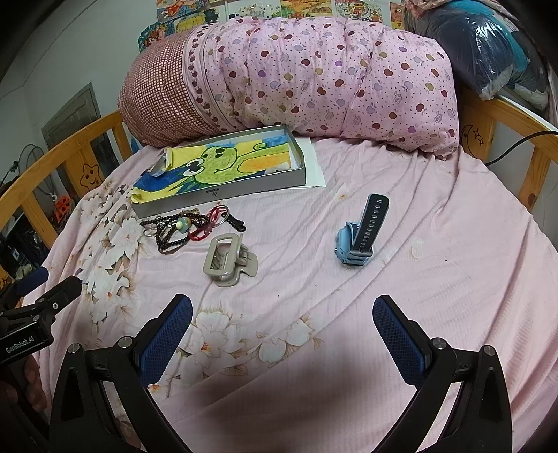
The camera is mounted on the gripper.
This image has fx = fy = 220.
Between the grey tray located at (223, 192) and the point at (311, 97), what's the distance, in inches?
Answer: approximately 11.5 in
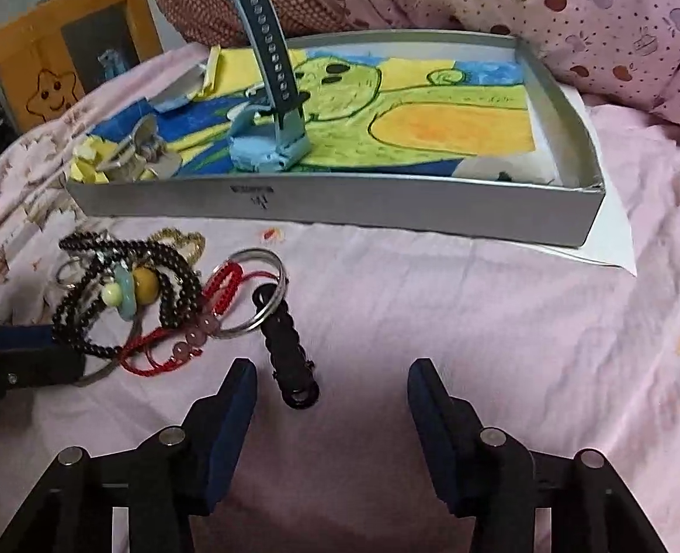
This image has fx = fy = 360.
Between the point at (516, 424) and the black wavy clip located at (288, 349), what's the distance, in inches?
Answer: approximately 3.3 in
